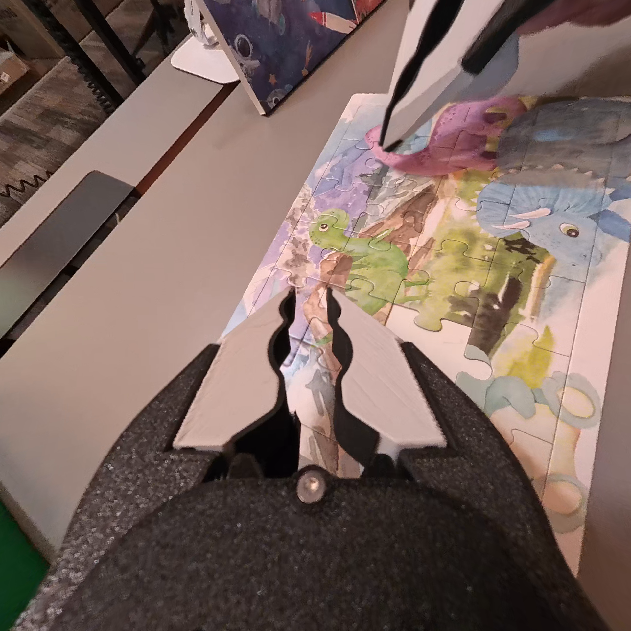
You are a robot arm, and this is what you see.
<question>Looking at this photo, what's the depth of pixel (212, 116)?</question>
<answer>30.2 cm</answer>
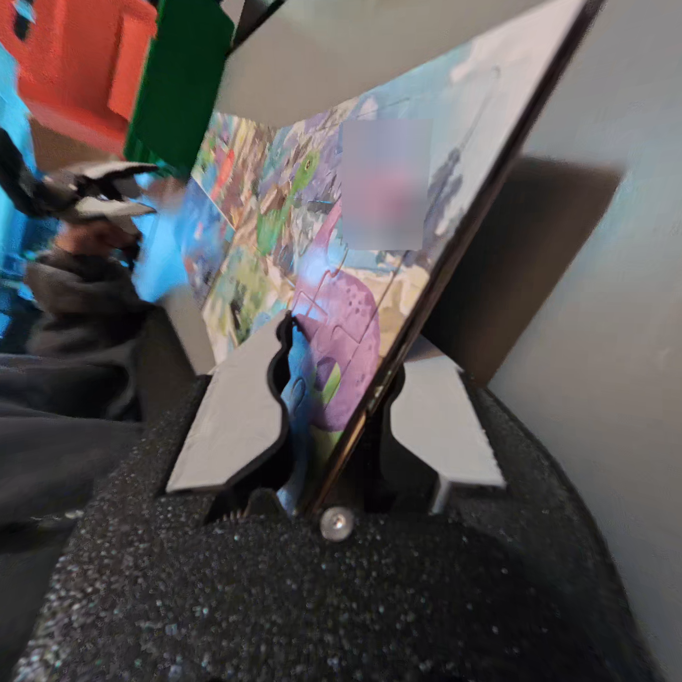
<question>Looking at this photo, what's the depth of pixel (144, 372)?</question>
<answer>42.9 cm</answer>
